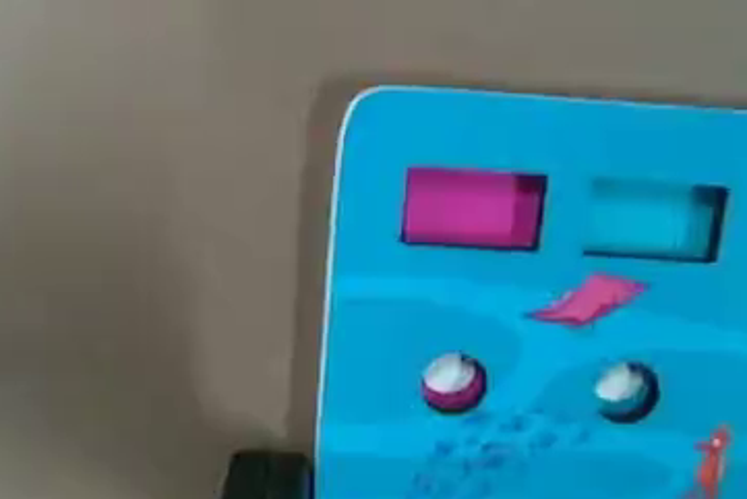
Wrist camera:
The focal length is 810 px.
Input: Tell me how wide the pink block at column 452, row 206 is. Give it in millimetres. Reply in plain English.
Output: 13 mm wide.
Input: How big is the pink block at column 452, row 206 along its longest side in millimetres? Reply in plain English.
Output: It comes to about 24 mm.
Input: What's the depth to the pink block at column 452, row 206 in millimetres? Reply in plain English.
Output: About 140 mm from the camera.
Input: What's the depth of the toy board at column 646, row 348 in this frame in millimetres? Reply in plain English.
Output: 145 mm.
